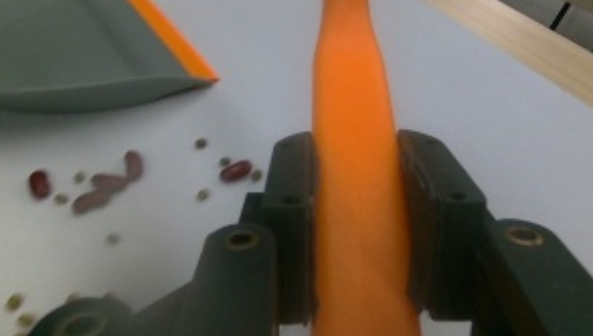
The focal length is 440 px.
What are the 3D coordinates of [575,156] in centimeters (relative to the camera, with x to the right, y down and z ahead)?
(15.9, -0.6, 24.2)

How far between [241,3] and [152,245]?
20.3 cm

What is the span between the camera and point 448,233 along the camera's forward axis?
7.4cm

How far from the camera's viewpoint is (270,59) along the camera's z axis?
0.28m

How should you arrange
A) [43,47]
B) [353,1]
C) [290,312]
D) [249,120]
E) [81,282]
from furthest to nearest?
[43,47] → [249,120] → [81,282] → [353,1] → [290,312]

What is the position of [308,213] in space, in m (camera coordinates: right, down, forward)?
(0.002, 0.008, 0.076)

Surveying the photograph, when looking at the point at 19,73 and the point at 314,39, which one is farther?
the point at 314,39

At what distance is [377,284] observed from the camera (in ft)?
0.26

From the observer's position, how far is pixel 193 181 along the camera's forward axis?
21.7cm

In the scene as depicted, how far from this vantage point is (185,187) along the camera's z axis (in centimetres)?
21.4

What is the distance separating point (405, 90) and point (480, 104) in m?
0.05

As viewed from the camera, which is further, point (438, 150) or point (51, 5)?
point (51, 5)

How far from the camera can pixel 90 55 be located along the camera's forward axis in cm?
26.7

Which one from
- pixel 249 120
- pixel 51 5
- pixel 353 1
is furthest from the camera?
pixel 51 5

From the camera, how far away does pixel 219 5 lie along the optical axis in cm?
31.8

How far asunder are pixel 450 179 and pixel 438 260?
1.5cm

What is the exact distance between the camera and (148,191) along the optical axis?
0.21 meters

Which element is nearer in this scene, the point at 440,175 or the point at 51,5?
the point at 440,175

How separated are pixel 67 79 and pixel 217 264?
0.23 meters

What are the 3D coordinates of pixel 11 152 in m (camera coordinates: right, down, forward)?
(-0.140, -0.008, 0.221)

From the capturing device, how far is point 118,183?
0.21m

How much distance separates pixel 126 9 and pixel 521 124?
0.869 ft

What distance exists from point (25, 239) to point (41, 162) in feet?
0.14
